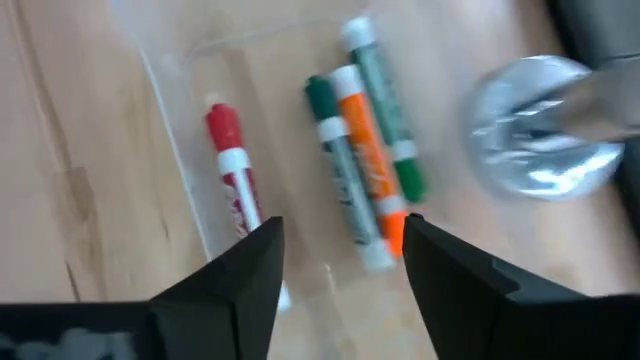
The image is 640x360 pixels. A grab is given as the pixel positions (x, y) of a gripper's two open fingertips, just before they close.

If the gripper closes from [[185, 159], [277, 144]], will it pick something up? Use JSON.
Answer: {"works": true}

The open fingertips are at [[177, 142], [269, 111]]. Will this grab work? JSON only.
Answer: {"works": true}

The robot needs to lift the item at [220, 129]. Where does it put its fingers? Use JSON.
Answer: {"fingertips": [[203, 176], [267, 159]]}

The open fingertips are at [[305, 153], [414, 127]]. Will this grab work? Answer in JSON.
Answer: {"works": true}

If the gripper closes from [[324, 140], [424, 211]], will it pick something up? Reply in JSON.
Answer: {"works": false, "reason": "finger_hits_object"}

